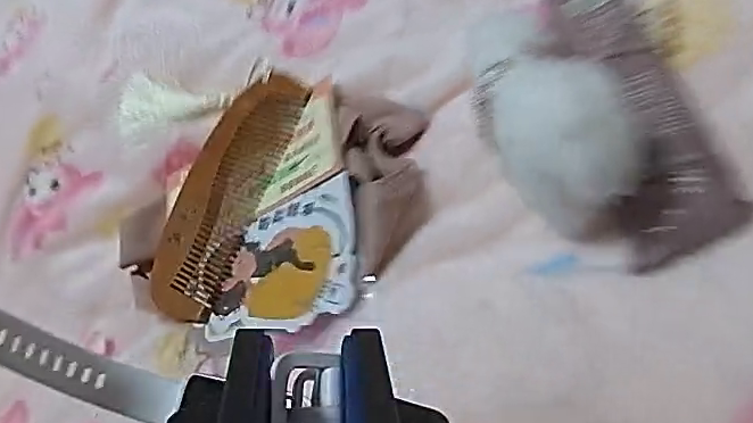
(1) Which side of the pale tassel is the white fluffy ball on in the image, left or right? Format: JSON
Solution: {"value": "right"}
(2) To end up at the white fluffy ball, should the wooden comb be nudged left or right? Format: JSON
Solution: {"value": "right"}
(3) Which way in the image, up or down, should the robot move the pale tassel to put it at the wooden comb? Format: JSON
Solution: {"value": "down"}
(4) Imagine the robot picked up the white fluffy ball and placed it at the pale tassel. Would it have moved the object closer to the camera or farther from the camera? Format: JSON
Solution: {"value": "farther"}
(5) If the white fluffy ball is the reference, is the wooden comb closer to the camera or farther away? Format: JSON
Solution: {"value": "farther"}
